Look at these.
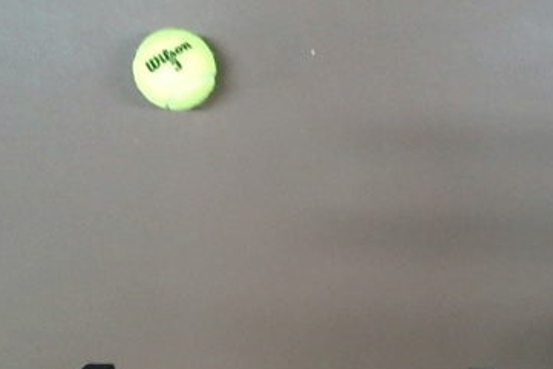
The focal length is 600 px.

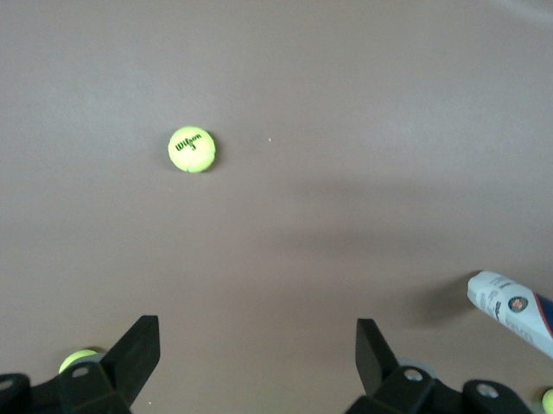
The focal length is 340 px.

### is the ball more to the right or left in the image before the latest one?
left

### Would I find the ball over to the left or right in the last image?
left

